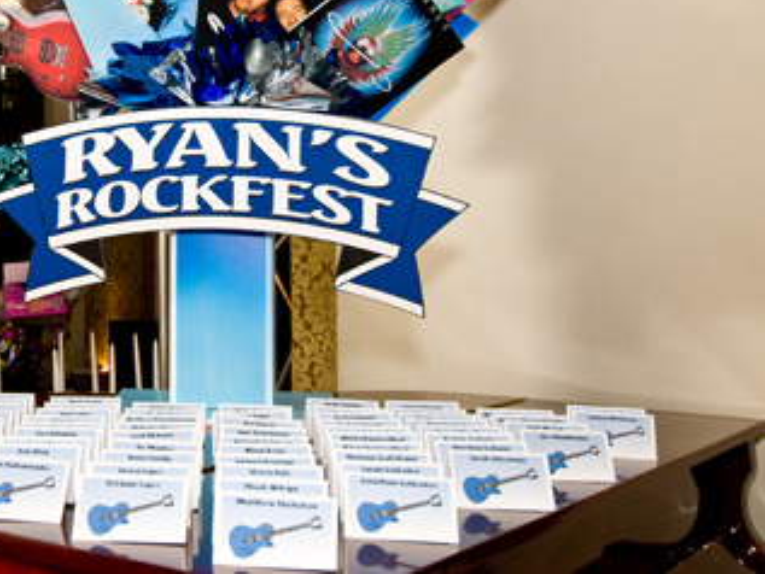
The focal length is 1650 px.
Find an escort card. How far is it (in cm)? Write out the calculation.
Location: (131, 510)
Opposite edges: (76, 510), (189, 512)
Apparent size = √((189 − 76)² + (512 − 510)²) = 113 px
True size ≈ 8.8 cm
Depth = focal length × true size ÷ apparent size = 1650 × 8.8 ÷ 113 = 128.5 cm
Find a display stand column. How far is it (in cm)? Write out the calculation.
Location: (223, 319)
Opposite edges: (220, 232), (223, 403)
Apparent size = √((223 − 220)² + (403 − 232)²) = 171 px
True size ≈ 18.6 cm
Depth = focal length × true size ÷ apparent size = 1650 × 18.6 ÷ 171 = 179.5 cm
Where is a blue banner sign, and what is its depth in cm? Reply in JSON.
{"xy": [230, 191], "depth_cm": 172.9}
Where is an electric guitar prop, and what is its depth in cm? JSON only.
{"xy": [18, 42], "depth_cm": 194.7}
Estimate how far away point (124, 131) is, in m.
1.74
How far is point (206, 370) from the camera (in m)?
1.79
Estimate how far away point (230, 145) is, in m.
1.72
